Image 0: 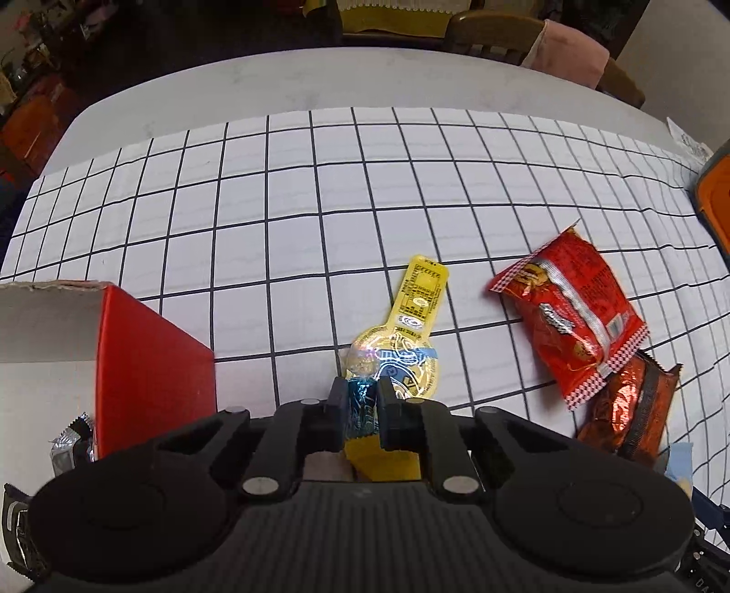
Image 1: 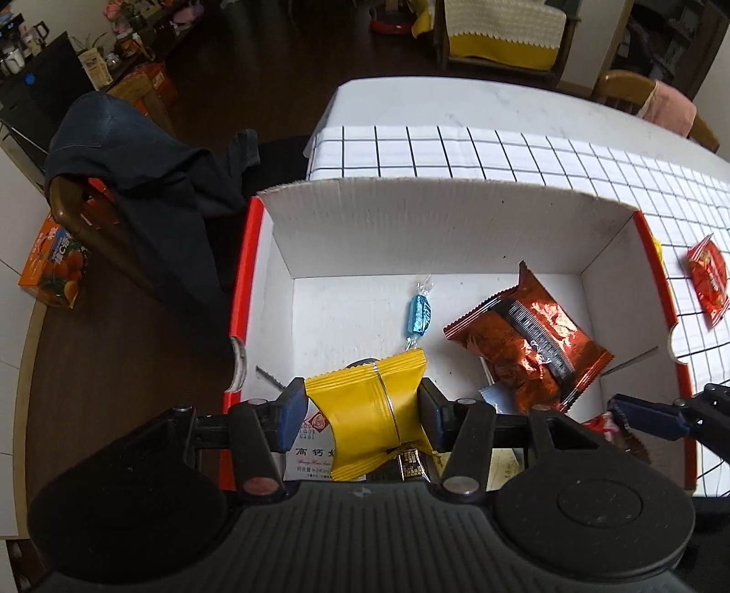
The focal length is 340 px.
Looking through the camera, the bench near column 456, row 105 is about 0.387 meters away.
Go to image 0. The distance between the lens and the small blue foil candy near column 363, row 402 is 0.141 meters.
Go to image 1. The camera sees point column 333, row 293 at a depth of 0.284 meters.
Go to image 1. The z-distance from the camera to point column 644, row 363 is 0.184 meters.
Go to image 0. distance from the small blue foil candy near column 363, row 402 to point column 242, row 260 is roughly 0.114 meters
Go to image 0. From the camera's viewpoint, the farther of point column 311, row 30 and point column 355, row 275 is point column 311, row 30.
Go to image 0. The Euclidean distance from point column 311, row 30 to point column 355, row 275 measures 2.062 meters.
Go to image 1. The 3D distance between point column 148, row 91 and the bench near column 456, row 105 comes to 0.660 meters.
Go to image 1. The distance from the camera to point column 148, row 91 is 0.544 meters.
